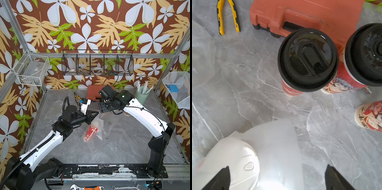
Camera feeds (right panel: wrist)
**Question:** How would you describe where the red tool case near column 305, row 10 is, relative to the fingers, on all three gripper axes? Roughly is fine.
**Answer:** Right: 7 centimetres, up: 14 centimetres, forward: 31 centimetres.

